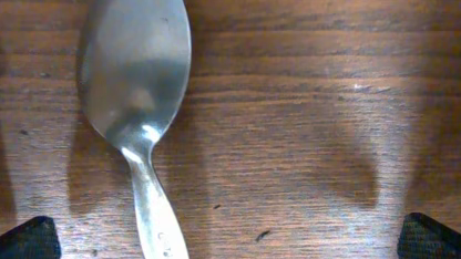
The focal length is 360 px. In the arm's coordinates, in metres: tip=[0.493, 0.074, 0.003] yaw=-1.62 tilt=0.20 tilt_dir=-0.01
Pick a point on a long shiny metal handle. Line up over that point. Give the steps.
Long shiny metal handle: pixel (165, 250)
Spot straight below the gripper: (228, 215)
Gap right in the image ≈ -0.017 m
Gap up in the image ≈ -0.006 m
Image right, in the arm's axes = (cos(yaw), sin(yaw)) = (cos(-1.62), sin(-1.62)) = (-0.049, -0.999)
Image up, in the arm's axes = (-sin(yaw), cos(yaw)) = (0.999, -0.049)
Move = gap right · image right + gap up · image up = -0.017 · (-0.049, -0.999) + (-0.006) · (0.999, -0.049) = (-0.005, 0.017) m
Target = tip + move = (0.493, 0.074) + (-0.005, 0.017) = (0.488, 0.091) m
Length of the move = √((-0.005)² + 0.017²) = 0.018 m
Already lined up (within 0.02 m)? 0.018 < 0.02, so yes
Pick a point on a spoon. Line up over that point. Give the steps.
Spoon: pixel (135, 50)
Spot straight below the gripper: (228, 215)
Gap right in the image ≈ -0.022 m
Gap up in the image ≈ 0.048 m
Image right, in the arm's axes = (cos(yaw), sin(yaw)) = (cos(-1.62), sin(-1.62)) = (-0.049, -0.999)
Image up, in the arm's axes = (-sin(yaw), cos(yaw)) = (0.999, -0.049)
Move = gap right · image right + gap up · image up = -0.022 · (-0.049, -0.999) + 0.048 · (0.999, -0.049) = (0.049, 0.020) m
Target = tip + move = (0.493, 0.074) + (0.049, 0.020) = (0.542, 0.094) m
Length of the move = √(0.049² + 0.020²) = 0.053 m
Already lined up (within 0.02 m)? 0.053 ≥ 0.02, so no
